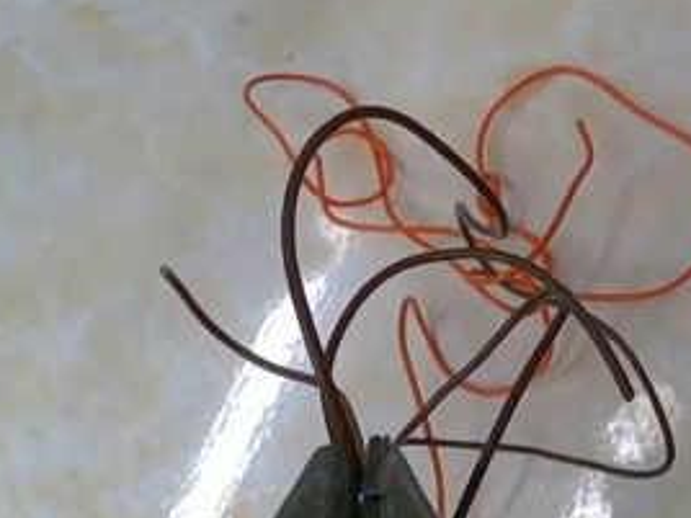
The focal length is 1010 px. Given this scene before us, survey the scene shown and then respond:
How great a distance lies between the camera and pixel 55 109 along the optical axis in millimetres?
347

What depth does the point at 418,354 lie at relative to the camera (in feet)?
0.910

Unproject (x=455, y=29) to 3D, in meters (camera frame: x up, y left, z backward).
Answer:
(0.065, -0.032, -0.292)

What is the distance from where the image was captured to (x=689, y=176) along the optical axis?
25.7cm

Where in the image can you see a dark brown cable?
(439, 259)

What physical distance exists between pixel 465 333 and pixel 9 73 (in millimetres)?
191

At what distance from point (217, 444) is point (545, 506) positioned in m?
0.099

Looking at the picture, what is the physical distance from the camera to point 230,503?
0.958ft

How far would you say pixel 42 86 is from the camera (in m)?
0.351

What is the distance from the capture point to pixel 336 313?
0.290 metres

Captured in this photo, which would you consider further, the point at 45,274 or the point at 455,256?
the point at 45,274

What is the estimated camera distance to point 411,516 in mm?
109

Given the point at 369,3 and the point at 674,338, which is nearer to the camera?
the point at 674,338

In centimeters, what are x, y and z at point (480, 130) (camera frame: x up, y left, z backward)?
(3.6, -3.8, -28.3)

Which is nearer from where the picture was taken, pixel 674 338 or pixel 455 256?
pixel 674 338

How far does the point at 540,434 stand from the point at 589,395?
1.6 centimetres

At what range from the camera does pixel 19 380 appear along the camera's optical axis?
332mm

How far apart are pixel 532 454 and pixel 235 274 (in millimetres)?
105
